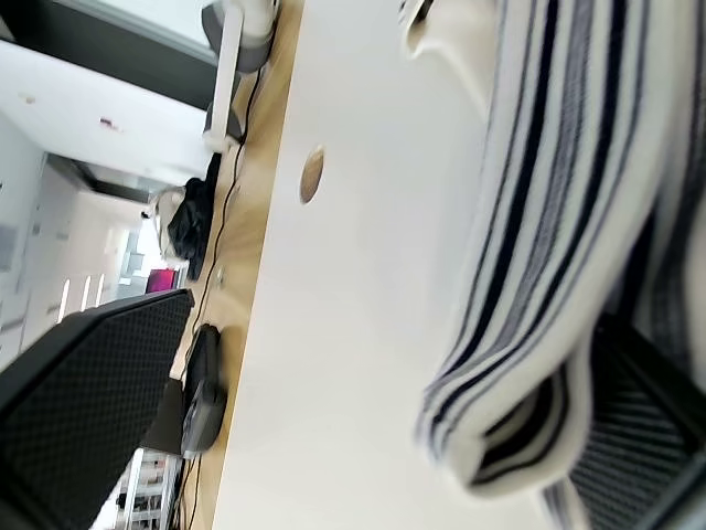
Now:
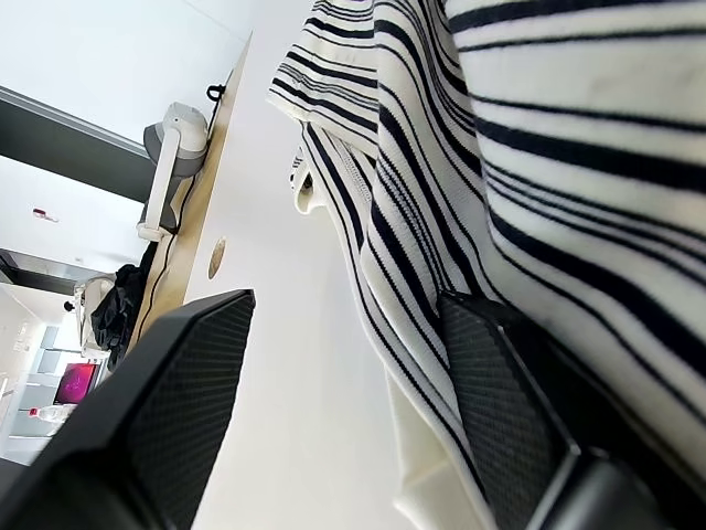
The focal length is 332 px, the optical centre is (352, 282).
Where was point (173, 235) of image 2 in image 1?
[241, 145]
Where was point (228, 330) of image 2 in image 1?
on the gripper
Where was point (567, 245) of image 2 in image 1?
out of view
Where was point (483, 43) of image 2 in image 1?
out of view
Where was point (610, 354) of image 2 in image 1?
out of view
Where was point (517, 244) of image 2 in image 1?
out of view
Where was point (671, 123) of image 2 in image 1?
out of view
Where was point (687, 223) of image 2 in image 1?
out of view
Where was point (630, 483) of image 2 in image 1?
on the gripper
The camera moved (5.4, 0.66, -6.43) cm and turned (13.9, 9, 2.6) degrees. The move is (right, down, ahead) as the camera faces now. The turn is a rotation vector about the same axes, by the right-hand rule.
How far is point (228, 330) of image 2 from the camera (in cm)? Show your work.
Same point in image 1: it moves with the camera, so can't triangulate
Estimated depth ≈ 8.4 cm
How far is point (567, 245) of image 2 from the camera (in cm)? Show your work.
Same point in image 1: out of view, so can't triangulate
Estimated depth ≈ 7.7 cm
